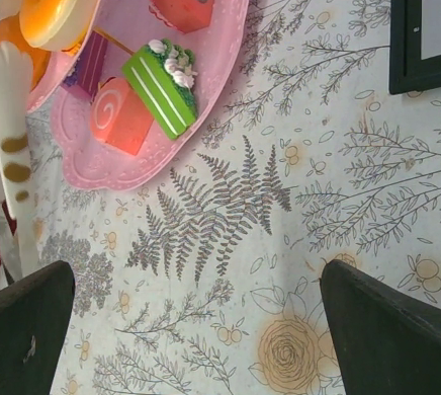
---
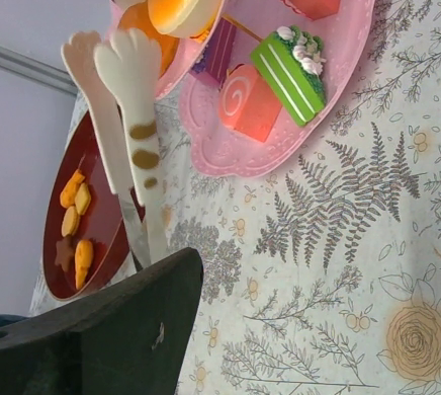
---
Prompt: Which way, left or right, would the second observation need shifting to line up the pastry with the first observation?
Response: left

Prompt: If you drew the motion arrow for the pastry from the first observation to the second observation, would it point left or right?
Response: right

